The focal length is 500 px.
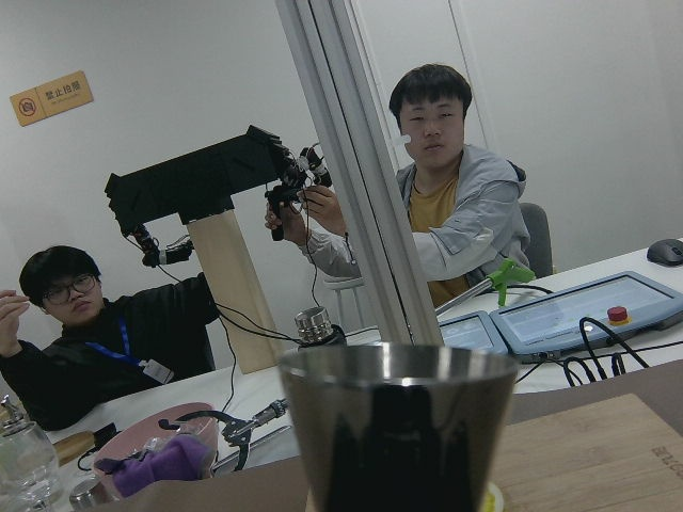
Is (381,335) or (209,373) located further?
(209,373)

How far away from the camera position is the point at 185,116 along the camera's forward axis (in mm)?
2366

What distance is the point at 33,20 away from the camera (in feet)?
7.555

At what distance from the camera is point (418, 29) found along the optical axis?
224.2 centimetres

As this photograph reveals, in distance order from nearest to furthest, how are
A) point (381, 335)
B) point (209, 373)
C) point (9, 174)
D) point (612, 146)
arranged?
point (381, 335)
point (209, 373)
point (612, 146)
point (9, 174)

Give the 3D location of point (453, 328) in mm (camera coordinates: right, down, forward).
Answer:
(225, 141, 1009)

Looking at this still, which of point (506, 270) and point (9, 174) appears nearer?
point (506, 270)

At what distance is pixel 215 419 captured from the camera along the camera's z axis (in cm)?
78.8

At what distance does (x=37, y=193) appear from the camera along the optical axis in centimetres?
245.9

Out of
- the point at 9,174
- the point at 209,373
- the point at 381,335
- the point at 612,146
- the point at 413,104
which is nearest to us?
the point at 381,335

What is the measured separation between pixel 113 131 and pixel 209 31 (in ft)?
2.179

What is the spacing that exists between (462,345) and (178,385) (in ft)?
2.526

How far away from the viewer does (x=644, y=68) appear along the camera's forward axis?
2218mm

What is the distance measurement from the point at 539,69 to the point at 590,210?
69.9cm

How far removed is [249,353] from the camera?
1193mm

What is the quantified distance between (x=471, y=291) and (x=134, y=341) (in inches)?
37.72

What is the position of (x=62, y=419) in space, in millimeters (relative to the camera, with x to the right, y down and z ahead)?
(-719, 414, 1272)

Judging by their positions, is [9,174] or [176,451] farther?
[9,174]

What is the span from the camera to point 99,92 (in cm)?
235.6

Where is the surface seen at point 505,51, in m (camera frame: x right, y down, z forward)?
(0.735, -0.935, 2.236)

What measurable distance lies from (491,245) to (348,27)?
841mm

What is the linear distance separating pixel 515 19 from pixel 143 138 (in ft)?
5.930

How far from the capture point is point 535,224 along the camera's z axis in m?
1.496
